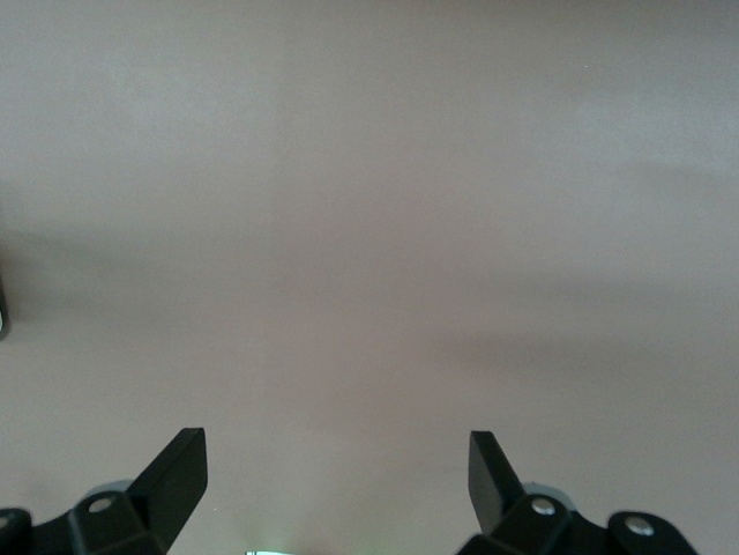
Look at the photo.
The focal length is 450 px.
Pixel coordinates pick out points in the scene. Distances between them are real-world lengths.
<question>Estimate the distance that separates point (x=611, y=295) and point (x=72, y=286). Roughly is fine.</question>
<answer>about 71 cm</answer>
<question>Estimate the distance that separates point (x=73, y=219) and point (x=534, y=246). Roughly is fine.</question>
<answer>about 59 cm</answer>
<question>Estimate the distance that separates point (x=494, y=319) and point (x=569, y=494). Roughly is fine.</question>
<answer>about 30 cm</answer>
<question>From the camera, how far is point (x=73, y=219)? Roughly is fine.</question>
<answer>about 57 cm</answer>
